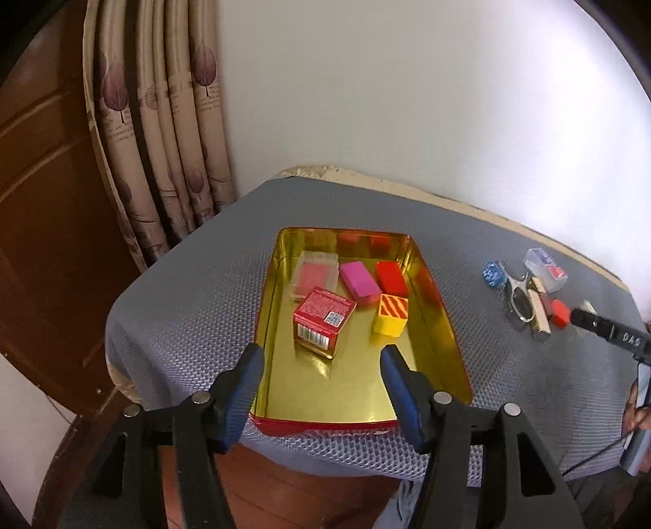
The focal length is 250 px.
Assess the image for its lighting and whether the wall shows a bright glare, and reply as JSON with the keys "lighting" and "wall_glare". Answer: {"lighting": "bright on the right, darker on the left", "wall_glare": true}
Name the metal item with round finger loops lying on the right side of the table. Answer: A pair of scissors
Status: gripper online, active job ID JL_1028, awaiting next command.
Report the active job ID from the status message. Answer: The active job ID is JL_1028.
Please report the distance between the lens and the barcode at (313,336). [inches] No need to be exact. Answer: Its depth is about 9 inches.
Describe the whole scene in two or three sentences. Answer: A shiny gold tray holding several small boxes and blocks sits on a table covered with a textured grey-blue cloth. More small items lie to the right of the tray, where a hand is partly visible by another black device. Behind the table are a white wall, a patterned curtain and dark brown wood, and two black gripper jaws reach in from the bottom.
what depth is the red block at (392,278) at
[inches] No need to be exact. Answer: Somewhere near 12 inches.
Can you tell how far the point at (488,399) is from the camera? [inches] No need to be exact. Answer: I'd estimate 8 inches.
